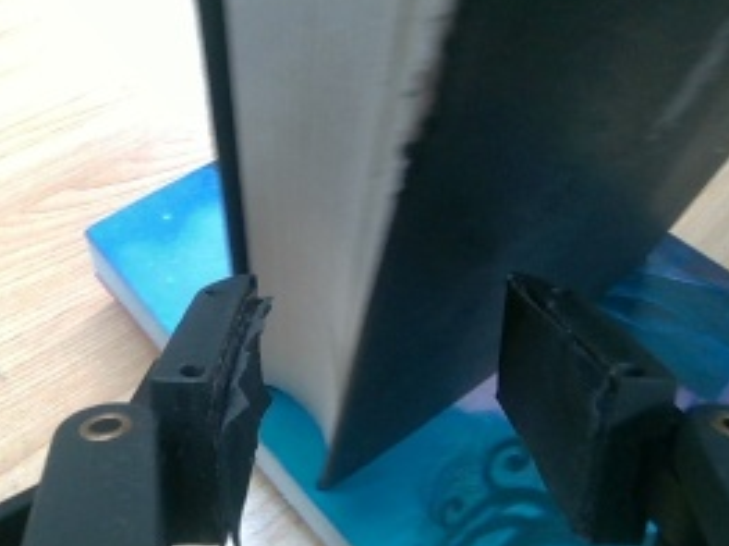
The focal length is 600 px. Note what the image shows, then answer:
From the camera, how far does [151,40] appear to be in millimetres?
335

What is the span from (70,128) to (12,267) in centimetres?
8.6

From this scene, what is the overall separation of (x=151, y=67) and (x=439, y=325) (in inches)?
10.24

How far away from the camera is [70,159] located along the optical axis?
273 mm

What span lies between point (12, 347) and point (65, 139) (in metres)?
0.115

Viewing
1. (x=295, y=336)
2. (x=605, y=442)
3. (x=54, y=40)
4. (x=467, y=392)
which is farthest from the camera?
(x=54, y=40)

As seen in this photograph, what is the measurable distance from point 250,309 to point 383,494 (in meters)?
0.086

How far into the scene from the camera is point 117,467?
0.062 meters

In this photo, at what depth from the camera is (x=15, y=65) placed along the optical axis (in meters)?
0.311

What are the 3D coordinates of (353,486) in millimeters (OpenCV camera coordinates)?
(-3, 57, 160)

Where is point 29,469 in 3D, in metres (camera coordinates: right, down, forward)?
(-0.110, 0.065, 0.187)

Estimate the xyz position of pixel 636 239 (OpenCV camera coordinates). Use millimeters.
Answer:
(80, -10, 183)

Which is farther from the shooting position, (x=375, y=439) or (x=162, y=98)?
(x=162, y=98)

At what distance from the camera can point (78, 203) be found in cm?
25.8

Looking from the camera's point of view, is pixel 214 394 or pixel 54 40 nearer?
pixel 214 394

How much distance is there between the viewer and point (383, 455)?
6.54 inches

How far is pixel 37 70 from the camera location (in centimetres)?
31.1

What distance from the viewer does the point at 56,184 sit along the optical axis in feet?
0.863

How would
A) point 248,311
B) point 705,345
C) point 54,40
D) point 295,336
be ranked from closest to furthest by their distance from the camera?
point 248,311, point 295,336, point 705,345, point 54,40

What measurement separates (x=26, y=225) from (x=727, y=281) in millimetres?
275

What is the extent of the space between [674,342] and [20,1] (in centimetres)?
38.7

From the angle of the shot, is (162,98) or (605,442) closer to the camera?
(605,442)

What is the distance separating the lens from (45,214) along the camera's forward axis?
0.828ft
